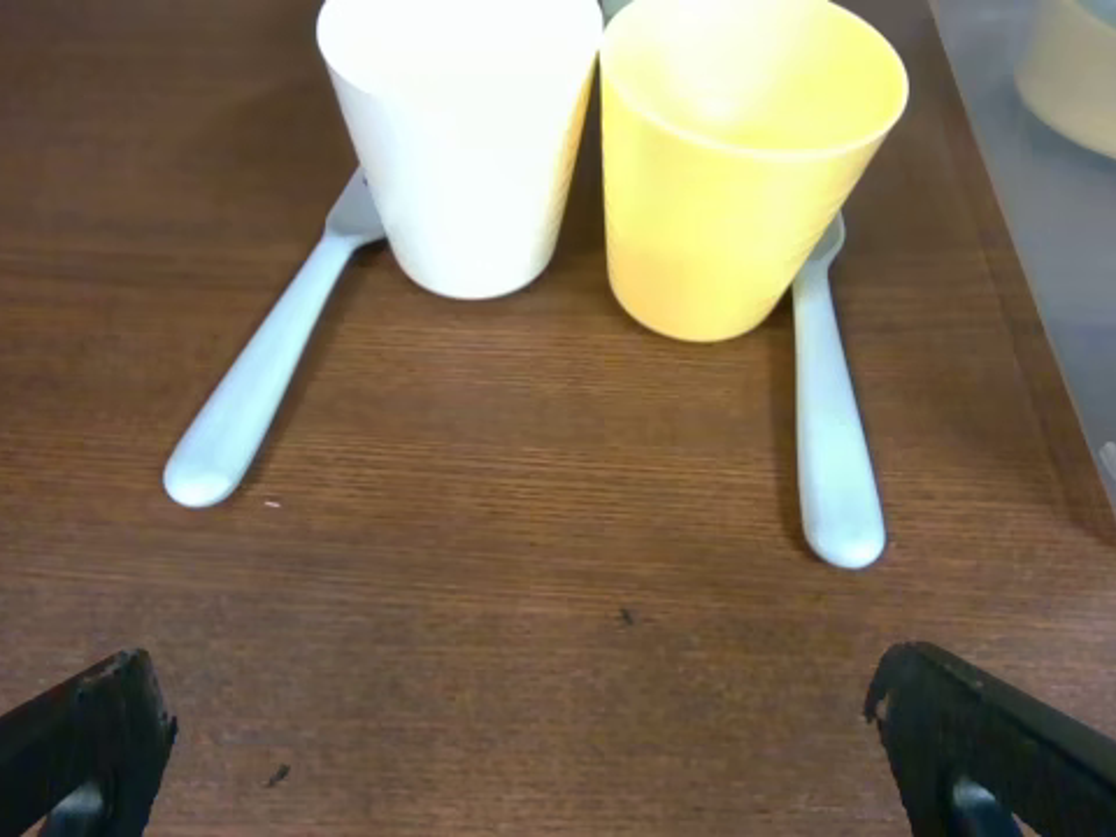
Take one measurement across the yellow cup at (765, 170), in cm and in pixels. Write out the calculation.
Real size ≈ 6.4 cm
Edges: (605, 170), (861, 170)
Apparent size = 861 − 605 = 256 px
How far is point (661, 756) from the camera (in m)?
0.18
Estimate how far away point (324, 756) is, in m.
0.18
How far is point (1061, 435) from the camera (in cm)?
22.9
